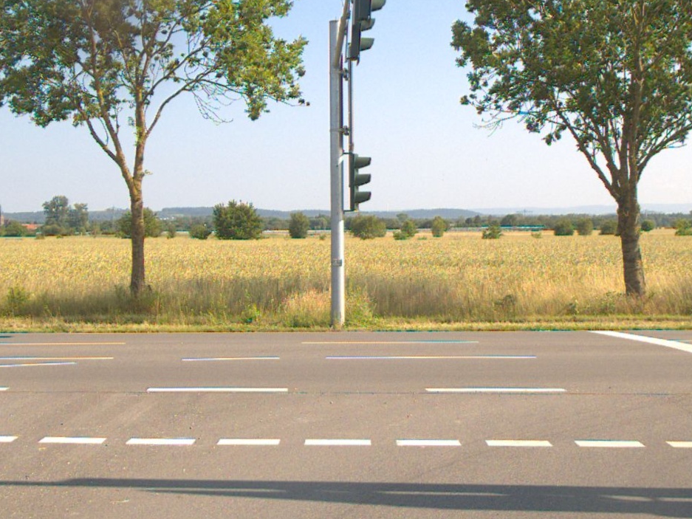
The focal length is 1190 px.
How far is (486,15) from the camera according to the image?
36256 millimetres

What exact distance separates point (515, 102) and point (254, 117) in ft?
30.1

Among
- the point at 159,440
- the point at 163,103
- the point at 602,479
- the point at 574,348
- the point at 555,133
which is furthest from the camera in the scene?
the point at 555,133

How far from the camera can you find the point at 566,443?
365 inches

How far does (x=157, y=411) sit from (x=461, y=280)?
29.4 metres

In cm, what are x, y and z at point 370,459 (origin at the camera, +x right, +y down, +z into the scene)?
(17, 135, 846)

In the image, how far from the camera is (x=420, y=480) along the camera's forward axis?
764 cm

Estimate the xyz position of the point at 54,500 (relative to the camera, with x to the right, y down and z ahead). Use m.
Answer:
(-1.74, 1.37, 7.10)

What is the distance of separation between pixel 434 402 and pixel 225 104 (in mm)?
21758

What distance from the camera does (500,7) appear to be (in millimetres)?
34369

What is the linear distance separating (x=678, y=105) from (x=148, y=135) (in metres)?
14.5

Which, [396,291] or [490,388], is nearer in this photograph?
[490,388]

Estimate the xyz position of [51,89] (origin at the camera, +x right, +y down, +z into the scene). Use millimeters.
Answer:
(-8931, -4904, 35957)

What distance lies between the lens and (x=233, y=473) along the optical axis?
794 centimetres

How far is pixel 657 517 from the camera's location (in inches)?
263

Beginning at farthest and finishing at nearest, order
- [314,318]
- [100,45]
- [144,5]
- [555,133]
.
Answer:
[555,133] > [100,45] > [144,5] > [314,318]

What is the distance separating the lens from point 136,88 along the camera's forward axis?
108 ft

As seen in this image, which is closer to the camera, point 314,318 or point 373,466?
point 373,466

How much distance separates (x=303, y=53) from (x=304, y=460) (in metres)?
27.7

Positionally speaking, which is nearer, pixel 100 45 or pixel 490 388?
pixel 490 388

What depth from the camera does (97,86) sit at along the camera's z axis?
3215 centimetres

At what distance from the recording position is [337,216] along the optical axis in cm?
2491

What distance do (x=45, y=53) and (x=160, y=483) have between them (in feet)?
95.6
